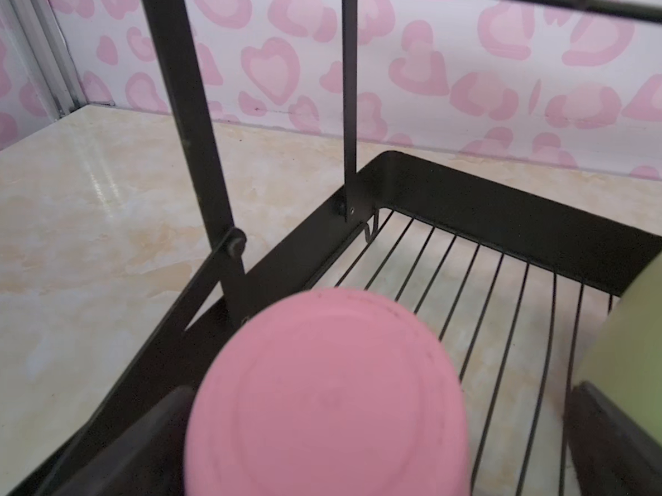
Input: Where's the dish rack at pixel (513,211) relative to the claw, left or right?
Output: right
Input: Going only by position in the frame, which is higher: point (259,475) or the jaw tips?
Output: the jaw tips
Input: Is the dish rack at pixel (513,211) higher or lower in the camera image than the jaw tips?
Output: higher
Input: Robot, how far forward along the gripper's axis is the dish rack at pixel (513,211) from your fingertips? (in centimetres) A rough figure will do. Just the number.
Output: 16
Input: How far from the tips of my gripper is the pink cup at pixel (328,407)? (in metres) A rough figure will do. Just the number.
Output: 0.03
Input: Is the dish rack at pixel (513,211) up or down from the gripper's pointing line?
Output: down
